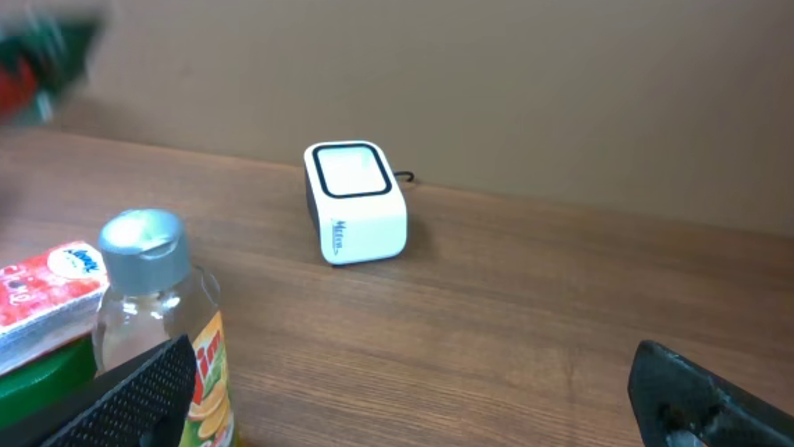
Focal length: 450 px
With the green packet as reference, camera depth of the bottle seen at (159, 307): closer.
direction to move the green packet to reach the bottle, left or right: right
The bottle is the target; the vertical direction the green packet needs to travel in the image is down.
